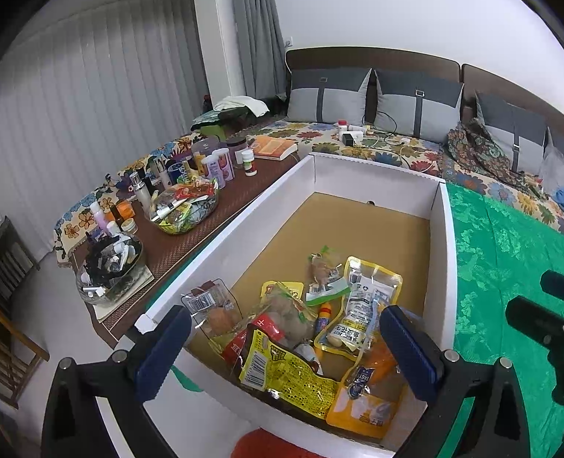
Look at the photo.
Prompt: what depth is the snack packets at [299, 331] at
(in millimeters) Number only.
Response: 232

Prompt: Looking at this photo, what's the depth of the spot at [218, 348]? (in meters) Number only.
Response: 0.212

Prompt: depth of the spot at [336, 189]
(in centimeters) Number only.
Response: 51.9

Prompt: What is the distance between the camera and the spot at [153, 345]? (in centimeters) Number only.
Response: 6.8

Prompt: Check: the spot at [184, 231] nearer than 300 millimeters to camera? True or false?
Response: False

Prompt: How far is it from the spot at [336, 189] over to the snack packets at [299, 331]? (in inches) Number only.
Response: 14.6

